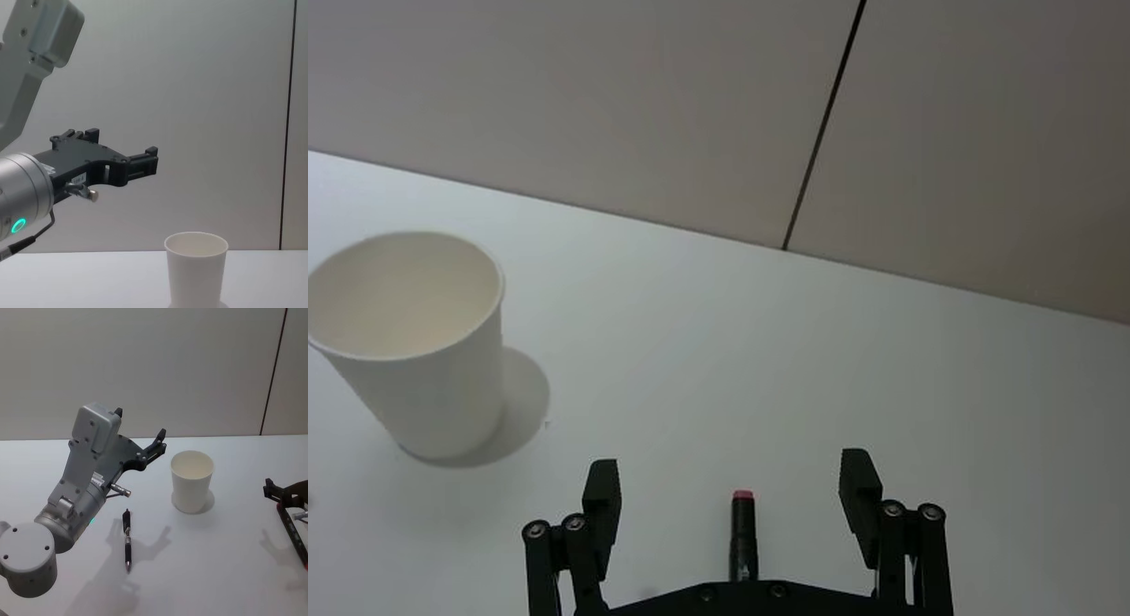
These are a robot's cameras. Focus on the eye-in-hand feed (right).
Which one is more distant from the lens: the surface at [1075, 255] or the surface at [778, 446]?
the surface at [1075, 255]

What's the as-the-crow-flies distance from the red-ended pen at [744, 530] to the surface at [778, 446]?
7.3 centimetres

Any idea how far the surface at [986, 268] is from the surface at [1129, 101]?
16.5 centimetres

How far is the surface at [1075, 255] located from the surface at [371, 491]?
55.2 centimetres

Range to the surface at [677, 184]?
46.9 centimetres

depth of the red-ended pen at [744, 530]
30.4 centimetres

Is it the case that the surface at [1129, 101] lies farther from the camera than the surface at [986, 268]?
nope

